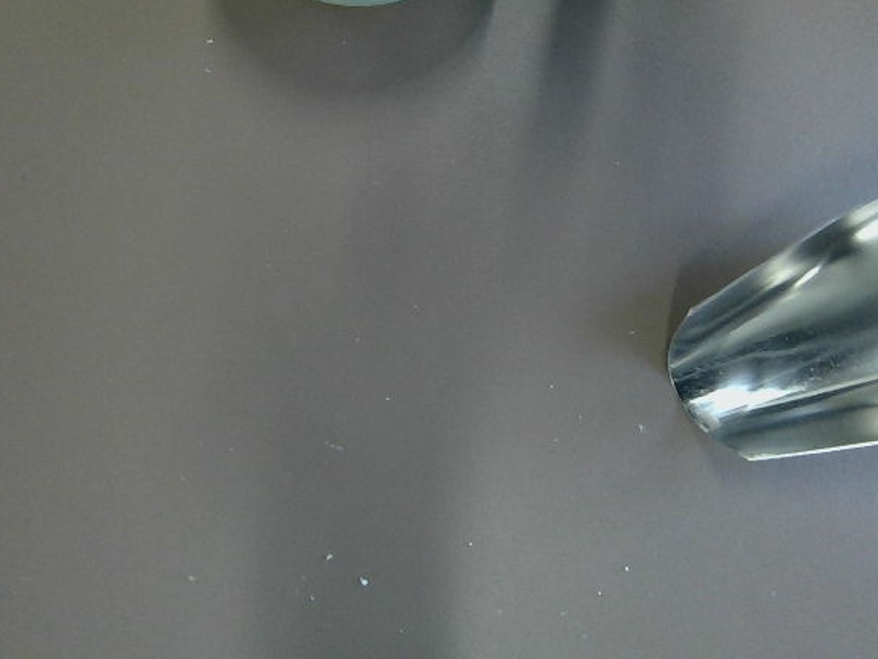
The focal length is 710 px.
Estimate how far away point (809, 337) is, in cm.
30.3
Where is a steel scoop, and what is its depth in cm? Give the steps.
Pixel: (809, 359)
Edges: (798, 242), (824, 450)
Size in the image = √((824 − 798)² + (450 − 242)²) = 210 px
Real size ≈ 9.2 cm
Distance = focal length × real size / size in the image = 710 × 9.2 / 210 = 31.1 cm
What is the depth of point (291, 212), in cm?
33.2
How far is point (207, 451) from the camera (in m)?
0.328
